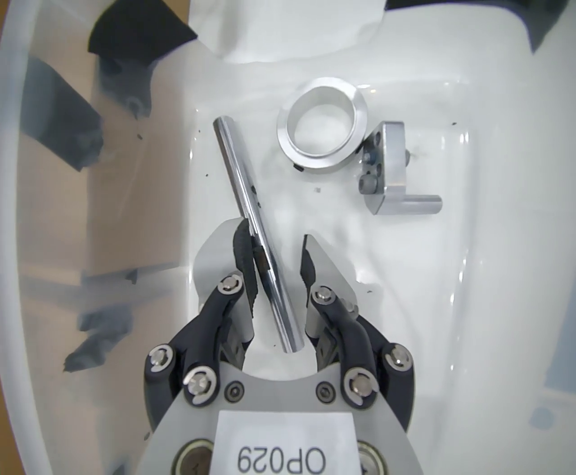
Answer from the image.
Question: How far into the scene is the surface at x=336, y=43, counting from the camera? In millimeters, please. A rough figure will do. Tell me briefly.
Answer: I'd estimate 120 mm.

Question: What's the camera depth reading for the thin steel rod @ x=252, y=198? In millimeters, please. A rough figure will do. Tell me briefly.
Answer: Its depth is about 131 mm.

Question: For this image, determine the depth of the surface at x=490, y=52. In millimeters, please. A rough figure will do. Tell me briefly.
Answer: The camera is 98 mm from the surface at x=490, y=52.

